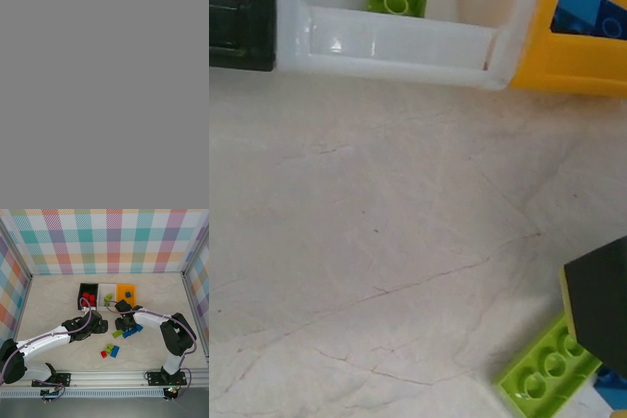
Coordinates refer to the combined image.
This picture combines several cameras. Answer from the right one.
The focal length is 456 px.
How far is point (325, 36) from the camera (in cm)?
20.7
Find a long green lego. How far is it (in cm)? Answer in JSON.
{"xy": [551, 372], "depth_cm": 23.1}
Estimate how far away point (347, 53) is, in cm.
21.3
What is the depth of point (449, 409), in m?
0.23
